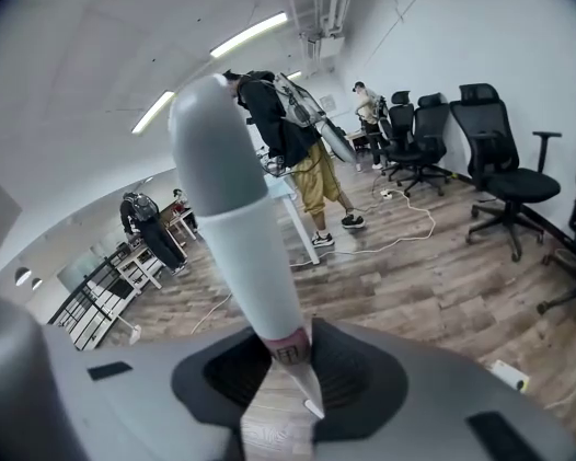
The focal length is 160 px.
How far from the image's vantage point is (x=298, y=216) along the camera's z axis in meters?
1.161

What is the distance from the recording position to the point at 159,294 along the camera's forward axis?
2247 millimetres

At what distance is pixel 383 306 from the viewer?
31.74 inches

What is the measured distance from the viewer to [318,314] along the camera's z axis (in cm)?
95.5

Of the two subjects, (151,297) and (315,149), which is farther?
(151,297)

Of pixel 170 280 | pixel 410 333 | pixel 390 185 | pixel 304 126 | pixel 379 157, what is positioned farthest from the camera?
pixel 379 157

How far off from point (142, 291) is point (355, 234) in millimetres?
4015

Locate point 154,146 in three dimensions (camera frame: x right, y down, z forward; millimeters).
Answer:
(-3769, -2409, 3720)

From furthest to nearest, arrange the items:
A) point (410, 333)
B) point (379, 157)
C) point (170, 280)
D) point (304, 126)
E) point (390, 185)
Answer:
point (379, 157) → point (170, 280) → point (390, 185) → point (304, 126) → point (410, 333)

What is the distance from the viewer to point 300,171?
3.930 feet

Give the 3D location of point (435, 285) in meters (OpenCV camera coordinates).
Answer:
(0.849, 0.311, 0.731)

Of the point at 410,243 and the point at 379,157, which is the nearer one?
the point at 410,243

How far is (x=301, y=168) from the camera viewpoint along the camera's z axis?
118.4cm

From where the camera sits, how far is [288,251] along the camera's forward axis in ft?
5.751

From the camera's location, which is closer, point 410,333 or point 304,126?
point 410,333

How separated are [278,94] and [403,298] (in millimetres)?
1493

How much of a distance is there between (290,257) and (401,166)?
2228mm

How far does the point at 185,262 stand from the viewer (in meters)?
2.888

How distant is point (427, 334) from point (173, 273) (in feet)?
11.764

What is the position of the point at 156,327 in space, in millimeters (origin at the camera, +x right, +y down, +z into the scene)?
(-1587, 1144, 1498)

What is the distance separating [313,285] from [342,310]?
31.8 centimetres

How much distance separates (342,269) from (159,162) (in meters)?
5.330

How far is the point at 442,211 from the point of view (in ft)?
3.819
